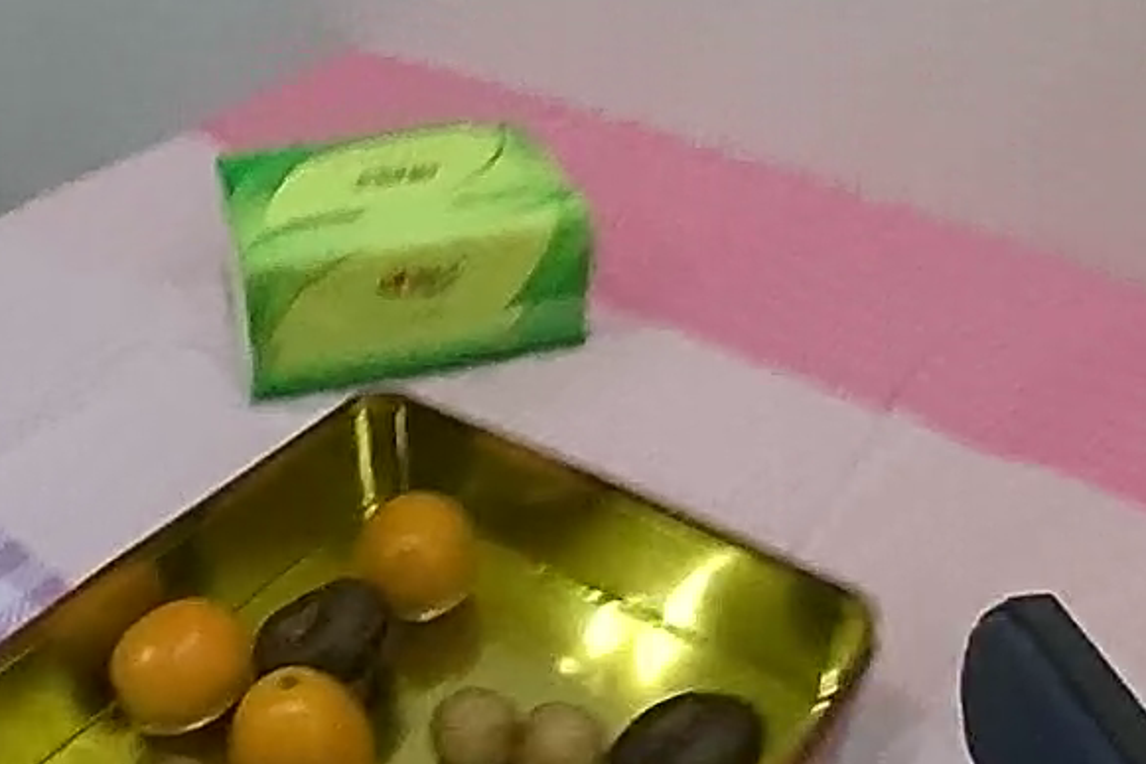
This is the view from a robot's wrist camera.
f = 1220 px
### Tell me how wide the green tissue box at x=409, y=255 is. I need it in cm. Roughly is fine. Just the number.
13

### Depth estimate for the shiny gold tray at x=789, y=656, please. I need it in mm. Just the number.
315

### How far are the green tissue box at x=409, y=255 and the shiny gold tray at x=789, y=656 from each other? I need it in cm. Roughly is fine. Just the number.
20

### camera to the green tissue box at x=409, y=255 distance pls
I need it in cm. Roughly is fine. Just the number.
44

